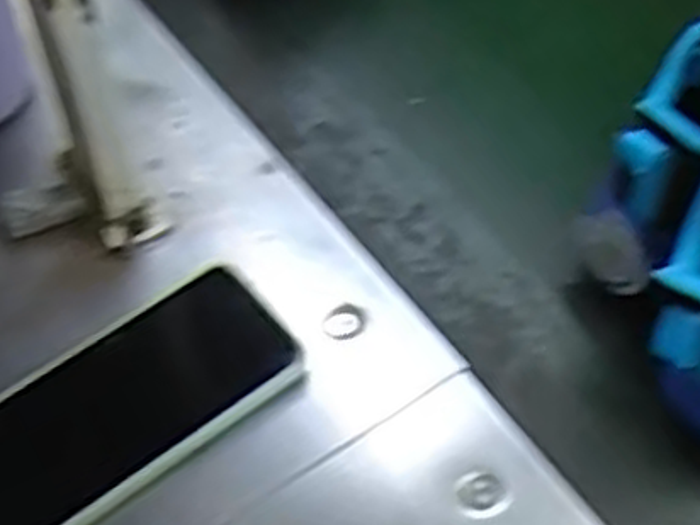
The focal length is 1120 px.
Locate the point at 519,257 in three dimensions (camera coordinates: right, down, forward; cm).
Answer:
(9.0, -0.3, 59.3)

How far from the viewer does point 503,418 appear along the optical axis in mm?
522

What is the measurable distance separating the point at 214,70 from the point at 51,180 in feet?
0.436

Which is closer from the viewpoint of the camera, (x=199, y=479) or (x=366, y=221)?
(x=199, y=479)

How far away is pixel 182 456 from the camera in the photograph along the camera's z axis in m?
0.507

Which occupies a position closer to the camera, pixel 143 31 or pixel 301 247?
pixel 301 247

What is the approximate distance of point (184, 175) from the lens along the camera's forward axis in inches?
24.09

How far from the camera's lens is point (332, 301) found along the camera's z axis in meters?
0.556

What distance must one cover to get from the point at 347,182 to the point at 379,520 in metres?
0.213

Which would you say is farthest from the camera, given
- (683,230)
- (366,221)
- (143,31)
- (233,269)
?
(143,31)

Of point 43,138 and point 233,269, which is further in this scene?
point 43,138

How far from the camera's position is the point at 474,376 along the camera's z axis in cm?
53.7

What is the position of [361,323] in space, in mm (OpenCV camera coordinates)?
(6, 30, 553)

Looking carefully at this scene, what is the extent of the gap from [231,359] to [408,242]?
131mm

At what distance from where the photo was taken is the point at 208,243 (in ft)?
1.919

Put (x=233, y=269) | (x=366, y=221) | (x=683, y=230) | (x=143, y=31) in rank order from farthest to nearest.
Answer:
1. (x=143, y=31)
2. (x=366, y=221)
3. (x=233, y=269)
4. (x=683, y=230)

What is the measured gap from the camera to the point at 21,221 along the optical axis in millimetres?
582

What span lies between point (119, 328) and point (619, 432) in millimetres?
243

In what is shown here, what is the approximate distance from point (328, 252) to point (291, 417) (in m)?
0.094

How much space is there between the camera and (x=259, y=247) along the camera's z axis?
0.577m

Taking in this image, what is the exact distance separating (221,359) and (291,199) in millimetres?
110

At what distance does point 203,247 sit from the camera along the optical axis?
1.913 feet

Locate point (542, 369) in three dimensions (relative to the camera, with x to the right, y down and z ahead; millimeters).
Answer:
(95, 53, 552)
